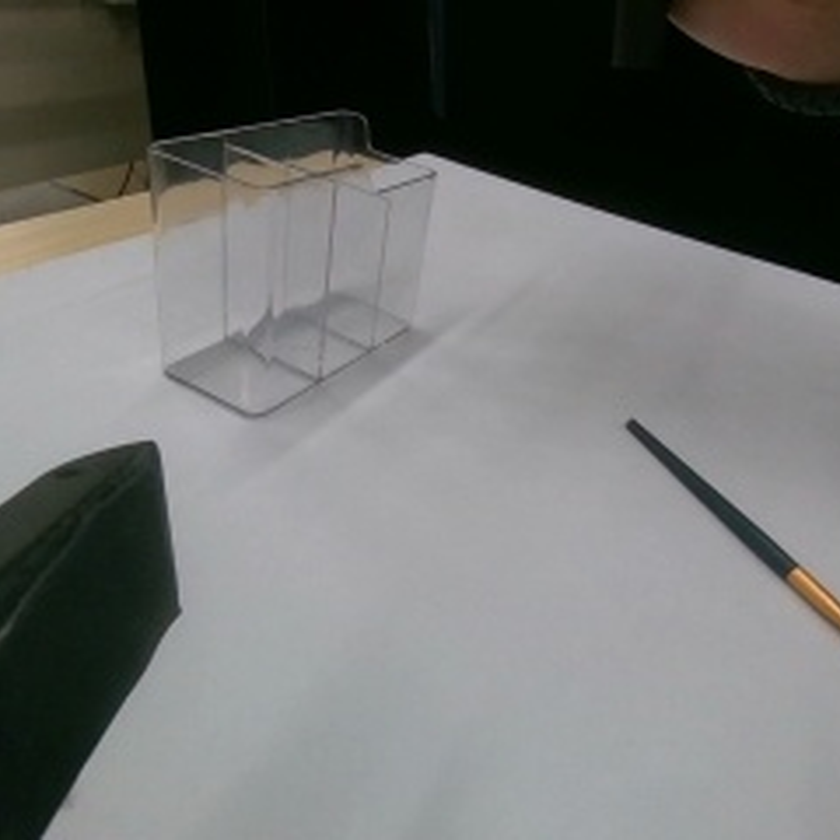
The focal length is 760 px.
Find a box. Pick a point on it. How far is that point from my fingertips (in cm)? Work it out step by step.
Where the fingertips would meet: pixel (520, 470), depth ≈ 11.4 cm
Box: pixel (292, 253), depth ≈ 29.8 cm
Ahead = object depth − fingertip depth = 29.8 − 11.4 = 18.4 cm
Right of the fingertips ≈ -7.4 cm
Down from the fingertips ≈ -7.3 cm
Total distance = √(ahead² + right² + down²) = √(18.4² + (-7.4)² + (-7.3)²) = 21.1 cm
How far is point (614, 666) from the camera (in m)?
0.24
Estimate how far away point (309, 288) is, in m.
0.32
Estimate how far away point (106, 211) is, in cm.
52.7
